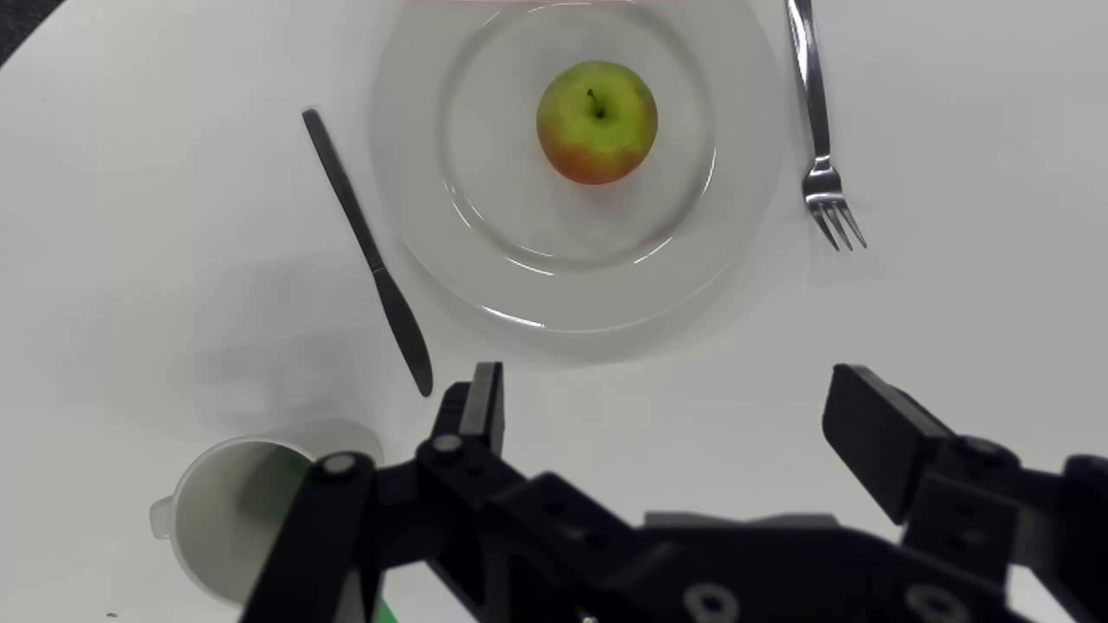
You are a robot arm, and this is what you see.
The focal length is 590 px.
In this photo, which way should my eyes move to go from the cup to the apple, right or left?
right
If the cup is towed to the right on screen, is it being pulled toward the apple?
yes
